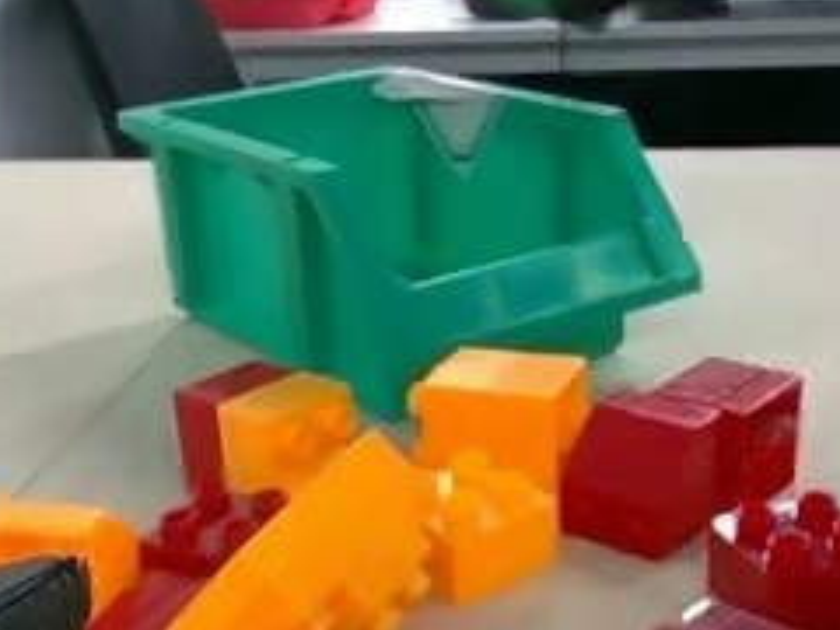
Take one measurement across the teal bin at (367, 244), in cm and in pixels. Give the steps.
Physical size ≈ 18.0 cm
Opposite edges: (172, 278), (662, 194)
Size in the image = sqrt((662 - 172)^2 + (278 - 194)^2) = 497 px
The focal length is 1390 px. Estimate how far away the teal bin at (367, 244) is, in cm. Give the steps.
Distance = focal length * physical size / size in the image = 1390 * 18.0 / 497 = 50.3 cm
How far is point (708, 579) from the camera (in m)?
0.33
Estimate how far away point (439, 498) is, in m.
0.33
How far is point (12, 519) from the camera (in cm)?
31.3
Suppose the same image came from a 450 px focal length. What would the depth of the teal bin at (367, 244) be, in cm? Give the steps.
Distance = focal length * physical size / size in the image = 450 * 18.0 / 497 = 16.3 cm
